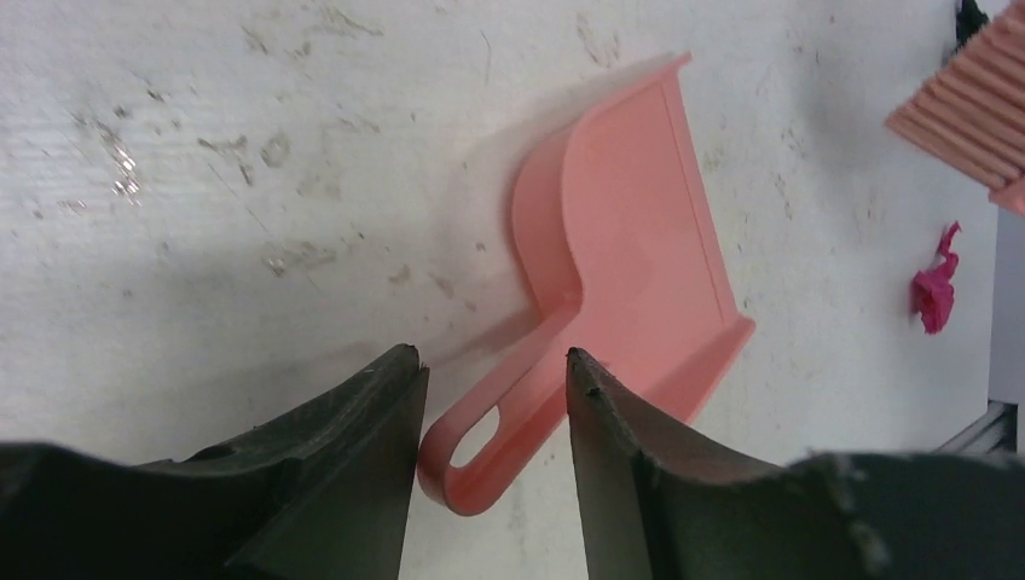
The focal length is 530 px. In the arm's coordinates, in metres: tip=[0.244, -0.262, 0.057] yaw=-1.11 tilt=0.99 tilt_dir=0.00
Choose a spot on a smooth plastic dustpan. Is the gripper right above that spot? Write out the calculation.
Smooth plastic dustpan: pixel (613, 232)
Spot straight below the gripper: (423, 338)
Offset right in the image ≈ 0.088 m
Offset up in the image ≈ 0.042 m
Image right, in the arm's axes = (cos(yaw), sin(yaw)) = (cos(-1.11), sin(-1.11)) = (0.445, -0.896)
Image up, in the arm's axes = (-sin(yaw), cos(yaw)) = (0.896, 0.445)
Move = offset right · image right + offset up · image up = 0.088 · (0.445, -0.896) + 0.042 · (0.896, 0.445) = (0.077, -0.060) m
Target = tip + move = (0.244, -0.262) + (0.077, -0.060) = (0.321, -0.322) m
Length of the move = √(0.077² + (-0.060)²) = 0.098 m
Lined up (within 0.02 m)? 0.098 ≥ 0.02, so no
